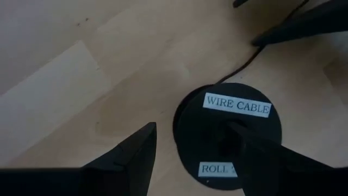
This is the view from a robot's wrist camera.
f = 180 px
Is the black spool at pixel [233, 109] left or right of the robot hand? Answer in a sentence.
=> Compared with the jaws, the black spool at pixel [233, 109] is off to the right.
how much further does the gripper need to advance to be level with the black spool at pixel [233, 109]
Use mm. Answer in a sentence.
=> The forward offset of the black spool at pixel [233, 109] from the gripper's fingertips along the gripper's axis is 5mm.
